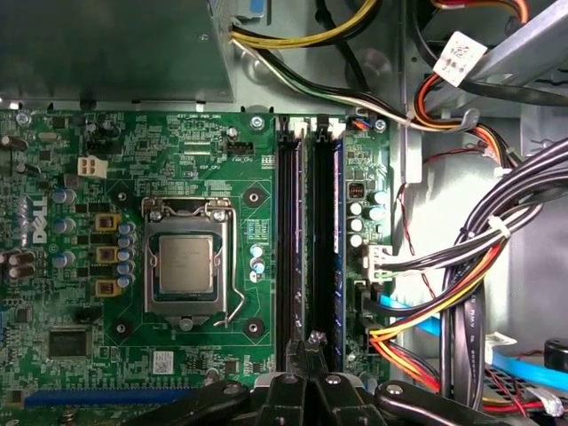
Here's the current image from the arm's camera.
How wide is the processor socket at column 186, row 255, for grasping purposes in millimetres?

Approx. 29 millimetres.

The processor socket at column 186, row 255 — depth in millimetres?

Approx. 196 millimetres.

